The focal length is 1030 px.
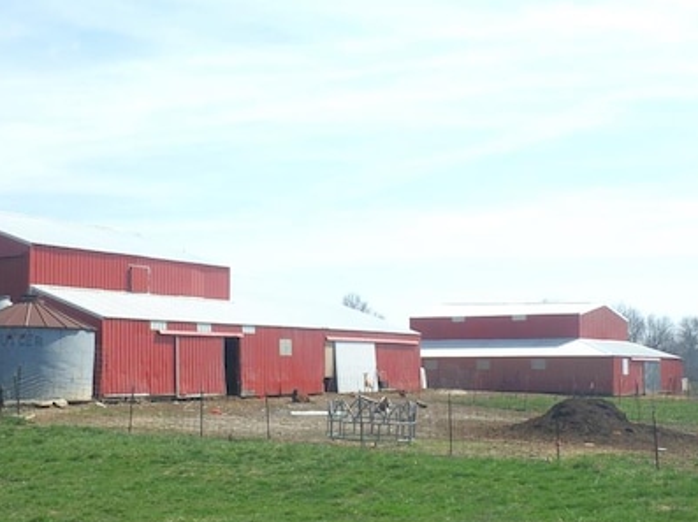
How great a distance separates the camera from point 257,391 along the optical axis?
150 ft

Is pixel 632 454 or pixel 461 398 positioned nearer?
pixel 632 454

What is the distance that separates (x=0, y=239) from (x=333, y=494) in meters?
30.3

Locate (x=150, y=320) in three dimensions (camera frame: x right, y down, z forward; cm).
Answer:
(-793, 238, 4084)

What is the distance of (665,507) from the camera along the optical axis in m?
13.8

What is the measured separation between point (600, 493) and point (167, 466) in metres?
8.58

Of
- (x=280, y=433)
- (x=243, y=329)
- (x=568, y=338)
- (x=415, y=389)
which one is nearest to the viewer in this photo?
(x=280, y=433)

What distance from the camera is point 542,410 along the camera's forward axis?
43119mm

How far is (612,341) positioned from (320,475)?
61.7m

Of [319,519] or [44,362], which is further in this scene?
[44,362]

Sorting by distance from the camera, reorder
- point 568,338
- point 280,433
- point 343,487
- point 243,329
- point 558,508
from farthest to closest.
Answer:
point 568,338, point 243,329, point 280,433, point 343,487, point 558,508

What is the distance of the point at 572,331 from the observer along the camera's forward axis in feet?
241

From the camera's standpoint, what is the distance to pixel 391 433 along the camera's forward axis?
27672mm

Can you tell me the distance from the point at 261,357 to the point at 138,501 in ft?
99.1

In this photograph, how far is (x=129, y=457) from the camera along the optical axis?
20.9 m

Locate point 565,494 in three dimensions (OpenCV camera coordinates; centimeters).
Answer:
(319, 346, 1528)

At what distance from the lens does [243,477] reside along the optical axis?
18285mm

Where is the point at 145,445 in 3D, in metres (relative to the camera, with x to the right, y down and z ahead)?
(-4.61, 4.18, 22.99)

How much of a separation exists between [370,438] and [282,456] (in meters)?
5.55

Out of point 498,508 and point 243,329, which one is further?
point 243,329

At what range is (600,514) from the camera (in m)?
13.2

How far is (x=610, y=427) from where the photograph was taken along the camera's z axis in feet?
98.7

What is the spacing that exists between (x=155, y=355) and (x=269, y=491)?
977 inches
